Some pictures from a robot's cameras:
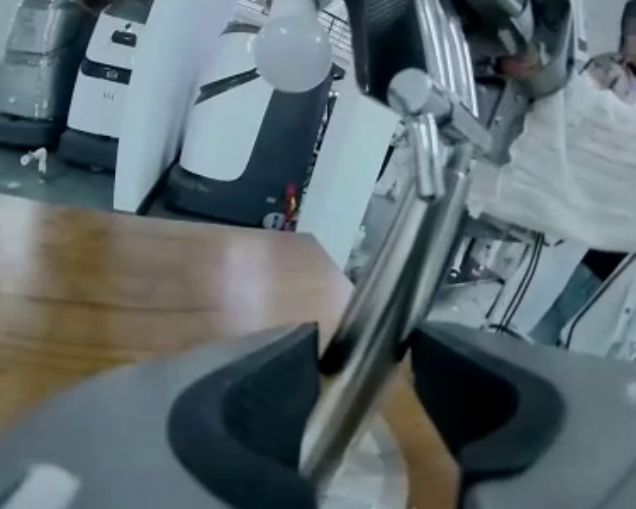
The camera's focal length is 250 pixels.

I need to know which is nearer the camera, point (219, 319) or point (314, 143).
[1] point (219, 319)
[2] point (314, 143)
[1] point (219, 319)

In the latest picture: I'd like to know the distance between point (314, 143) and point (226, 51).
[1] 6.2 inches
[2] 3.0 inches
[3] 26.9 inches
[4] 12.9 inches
[3] 26.9 inches

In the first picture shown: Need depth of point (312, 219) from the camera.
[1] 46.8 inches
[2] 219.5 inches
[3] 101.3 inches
[1] 46.8 inches

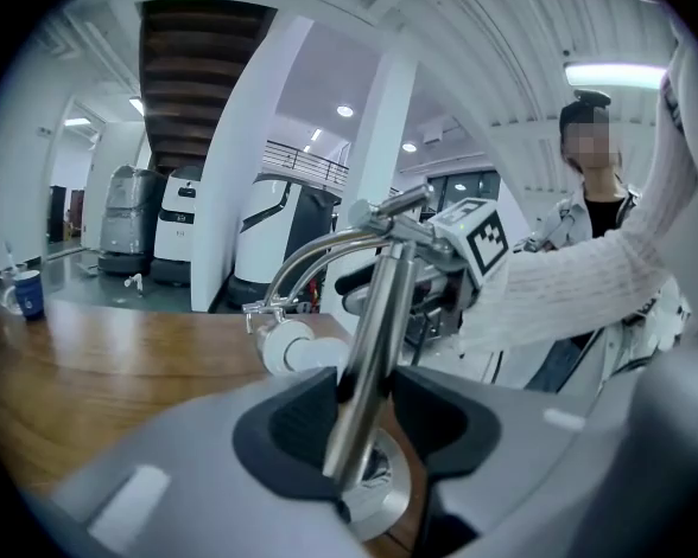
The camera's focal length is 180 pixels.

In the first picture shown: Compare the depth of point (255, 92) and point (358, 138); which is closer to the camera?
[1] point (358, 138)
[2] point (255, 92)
[1] point (358, 138)

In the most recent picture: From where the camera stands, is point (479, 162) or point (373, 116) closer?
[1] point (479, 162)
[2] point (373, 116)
[2] point (373, 116)

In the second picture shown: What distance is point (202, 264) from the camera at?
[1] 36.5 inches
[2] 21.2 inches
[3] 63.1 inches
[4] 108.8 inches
[1] 36.5 inches

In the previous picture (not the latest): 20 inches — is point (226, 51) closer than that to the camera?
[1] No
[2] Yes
[1] No

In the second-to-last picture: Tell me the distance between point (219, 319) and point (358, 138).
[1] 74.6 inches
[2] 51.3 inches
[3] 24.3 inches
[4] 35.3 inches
[4] 35.3 inches

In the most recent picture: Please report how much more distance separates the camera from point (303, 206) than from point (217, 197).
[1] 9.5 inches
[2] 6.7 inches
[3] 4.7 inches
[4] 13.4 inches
[4] 13.4 inches

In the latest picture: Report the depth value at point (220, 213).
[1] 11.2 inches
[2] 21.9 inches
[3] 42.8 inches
[3] 42.8 inches

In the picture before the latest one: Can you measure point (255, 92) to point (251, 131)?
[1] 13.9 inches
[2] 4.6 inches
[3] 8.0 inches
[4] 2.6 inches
[3] 8.0 inches

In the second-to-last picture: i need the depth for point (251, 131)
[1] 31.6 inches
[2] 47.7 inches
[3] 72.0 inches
[2] 47.7 inches

